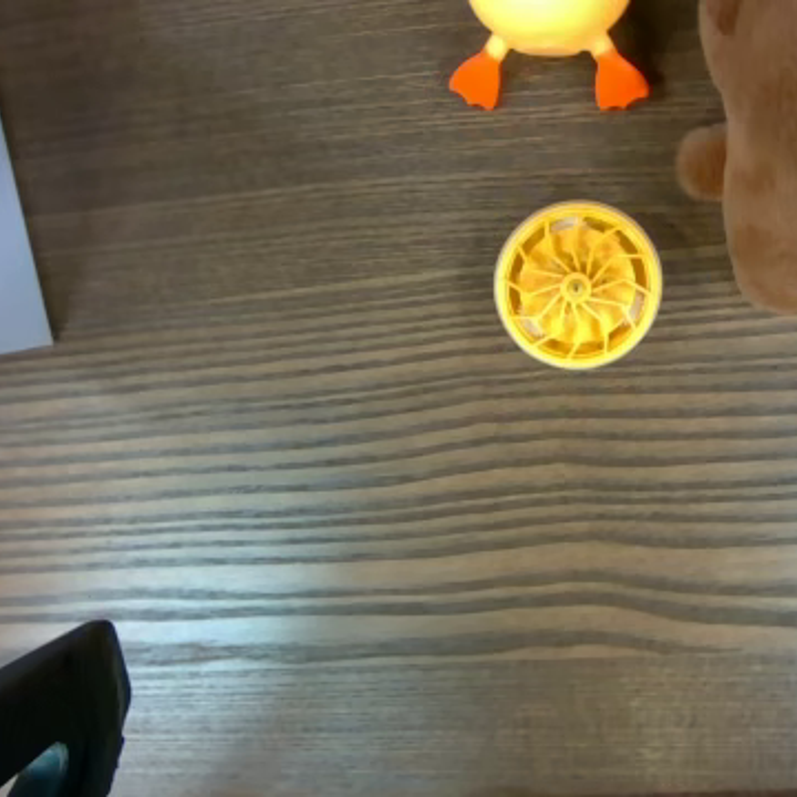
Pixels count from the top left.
the small yellow disc @ (578, 262) width (real): 50 millimetres.
